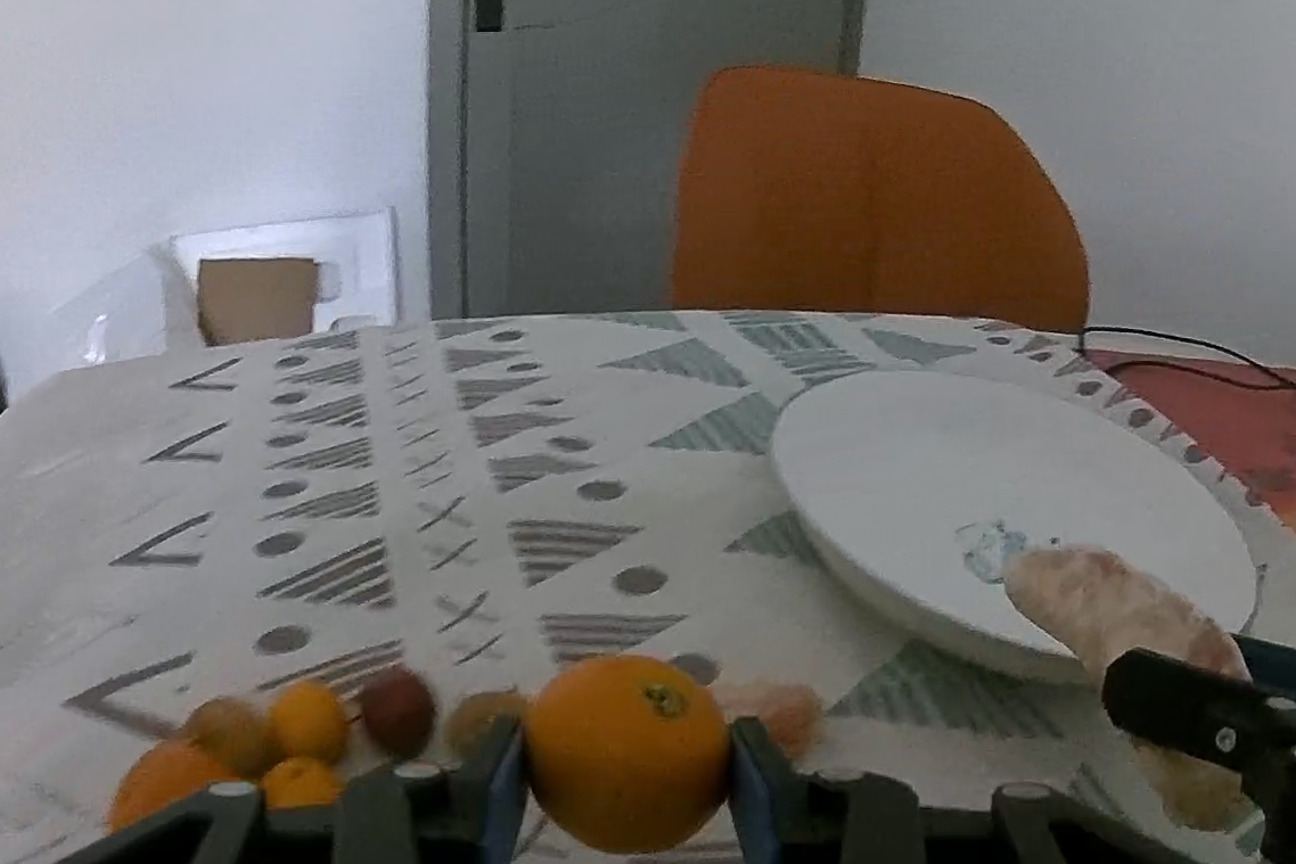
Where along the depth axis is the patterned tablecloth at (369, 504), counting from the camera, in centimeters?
Maybe 32.2 cm.
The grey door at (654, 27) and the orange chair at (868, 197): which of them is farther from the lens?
Probably the grey door.
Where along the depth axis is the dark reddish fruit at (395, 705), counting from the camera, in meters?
It's roughly 0.225 m from the lens.
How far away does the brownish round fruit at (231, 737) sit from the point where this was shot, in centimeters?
Looks like 20.3 cm.
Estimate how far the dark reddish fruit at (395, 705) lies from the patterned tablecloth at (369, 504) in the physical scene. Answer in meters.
It comes to 0.120 m.
